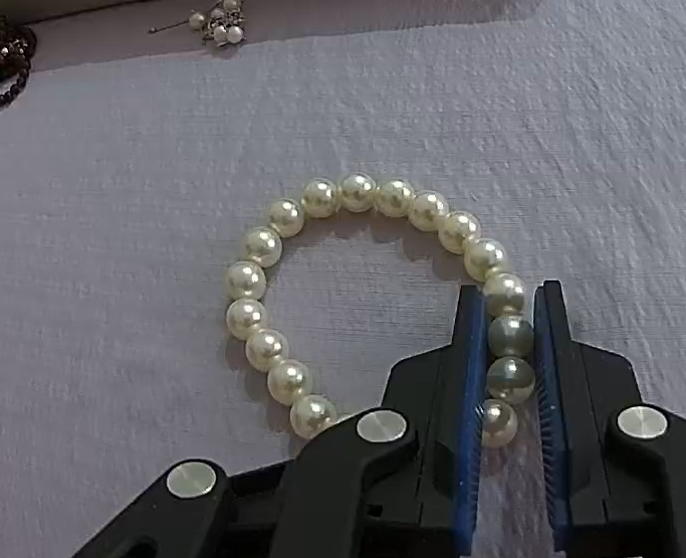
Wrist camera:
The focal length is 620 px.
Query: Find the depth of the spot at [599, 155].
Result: ~14.3cm.
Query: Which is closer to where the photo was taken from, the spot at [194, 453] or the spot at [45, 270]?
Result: The spot at [194, 453].
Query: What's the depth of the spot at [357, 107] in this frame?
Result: ~17.1cm.
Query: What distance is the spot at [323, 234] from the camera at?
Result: ~15.3cm.
